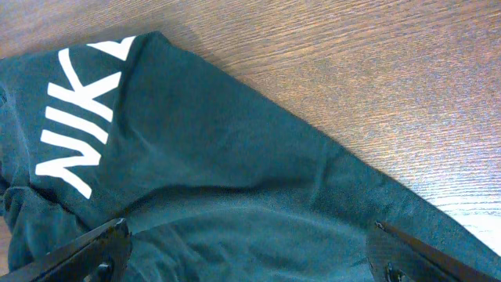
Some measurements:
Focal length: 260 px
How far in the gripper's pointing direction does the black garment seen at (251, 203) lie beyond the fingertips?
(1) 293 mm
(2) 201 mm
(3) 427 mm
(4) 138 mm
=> 4
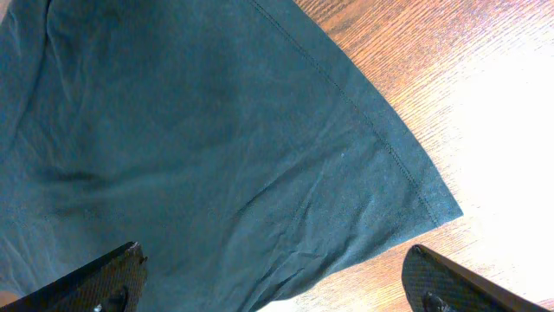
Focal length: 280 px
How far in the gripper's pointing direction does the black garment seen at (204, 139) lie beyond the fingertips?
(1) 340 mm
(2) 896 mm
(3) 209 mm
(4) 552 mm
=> 3
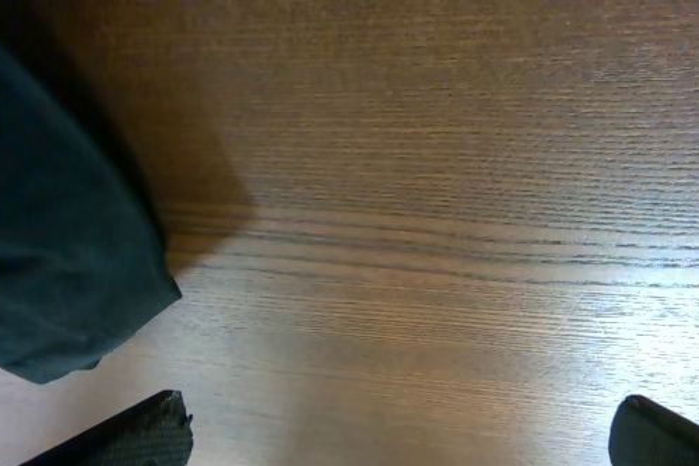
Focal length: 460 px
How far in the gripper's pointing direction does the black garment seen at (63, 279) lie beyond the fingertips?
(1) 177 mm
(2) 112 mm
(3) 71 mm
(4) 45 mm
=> 2
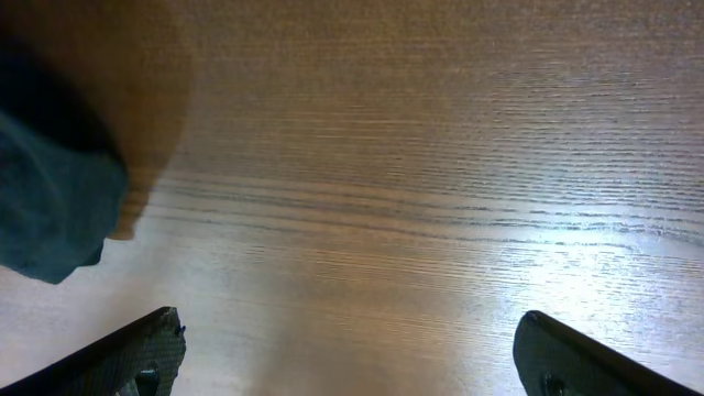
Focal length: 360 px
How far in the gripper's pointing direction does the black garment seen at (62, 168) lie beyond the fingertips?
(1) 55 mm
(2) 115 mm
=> 2
